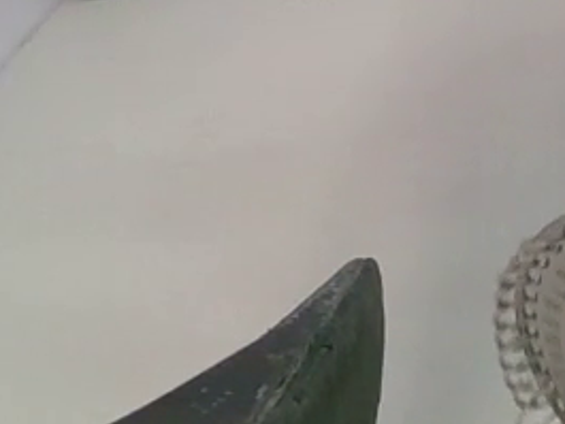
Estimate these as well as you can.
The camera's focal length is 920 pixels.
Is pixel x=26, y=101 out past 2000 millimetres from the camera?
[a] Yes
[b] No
b
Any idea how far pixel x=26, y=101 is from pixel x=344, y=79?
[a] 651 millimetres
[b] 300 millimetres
b
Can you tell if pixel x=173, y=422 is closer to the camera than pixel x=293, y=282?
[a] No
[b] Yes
b
